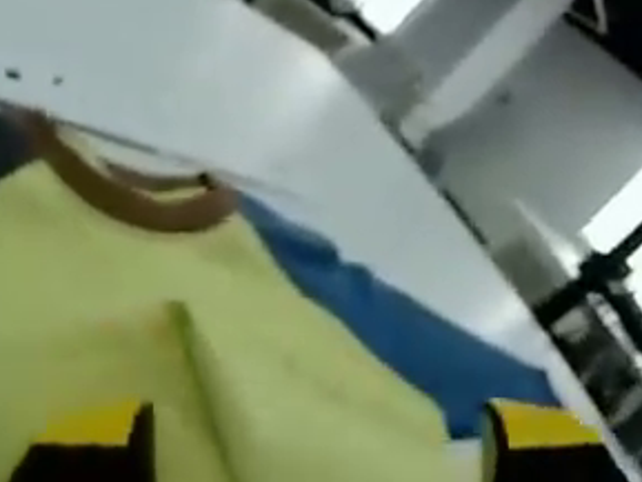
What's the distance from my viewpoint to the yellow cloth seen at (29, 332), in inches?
About 5.3 inches from the camera.
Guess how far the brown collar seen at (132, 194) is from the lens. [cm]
Looks like 21.1 centimetres.
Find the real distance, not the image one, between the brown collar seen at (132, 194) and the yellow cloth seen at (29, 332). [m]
Looks like 0.094 metres.
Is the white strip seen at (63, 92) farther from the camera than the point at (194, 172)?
No.
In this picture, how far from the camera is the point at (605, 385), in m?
Close to 1.884 metres.
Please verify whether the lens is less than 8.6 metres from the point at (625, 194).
Yes.
